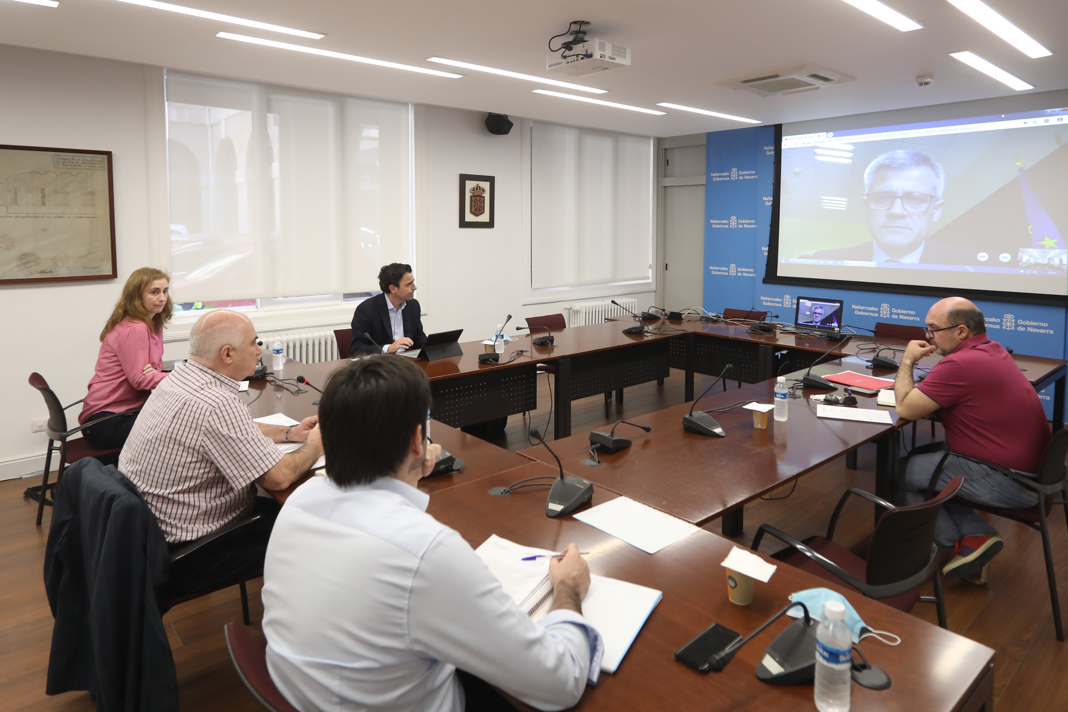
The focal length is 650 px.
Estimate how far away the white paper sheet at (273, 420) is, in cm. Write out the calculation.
Opposite edges: (253, 418), (298, 423)
True size ≈ 19.7 cm
Size in the image = √((298 − 253)² + (423 − 418)²) = 45 px
Distance from the camera = focal length × true size ÷ size in the image = 650 × 19.7 ÷ 45 = 284.6 cm
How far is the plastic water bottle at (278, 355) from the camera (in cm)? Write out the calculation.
Opposite edges: (277, 338), (278, 372)
True size ≈ 19.9 cm
Size in the image = √((278 − 277)² + (372 − 338)²) = 34 px
Distance from the camera = focal length × true size ÷ size in the image = 650 × 19.9 ÷ 34 = 380.4 cm
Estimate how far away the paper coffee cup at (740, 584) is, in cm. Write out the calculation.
Opposite edges: (740, 572), (740, 605)
True size ≈ 7.0 cm
Size in the image = 605 − 572 = 33 px
Distance from the camera = focal length × true size ÷ size in the image = 650 × 7.0 ÷ 33 = 137.9 cm
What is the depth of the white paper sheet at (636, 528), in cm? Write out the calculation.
Opposite edges: (573, 515), (700, 530)
True size ≈ 36.2 cm
Size in the image = √((700 − 573)² + (530 − 515)²) = 128 px
Distance from the camera = focal length × true size ÷ size in the image = 650 × 36.2 ÷ 128 = 183.8 cm
